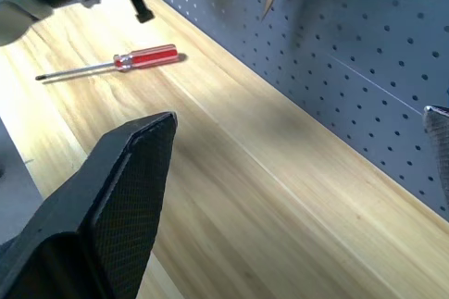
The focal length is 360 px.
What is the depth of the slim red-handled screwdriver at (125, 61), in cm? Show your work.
Actual span ≈ 18.7 cm
Endpoints: (36, 79), (177, 52)
Apparent span = √((177 - 36)² + (79 - 52)²) = 144 px
Distance = focal length × actual span / apparent span = 360 × 18.7 / 144 = 46.8 cm
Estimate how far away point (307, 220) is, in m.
0.356
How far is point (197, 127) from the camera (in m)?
0.435
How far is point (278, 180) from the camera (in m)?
0.387
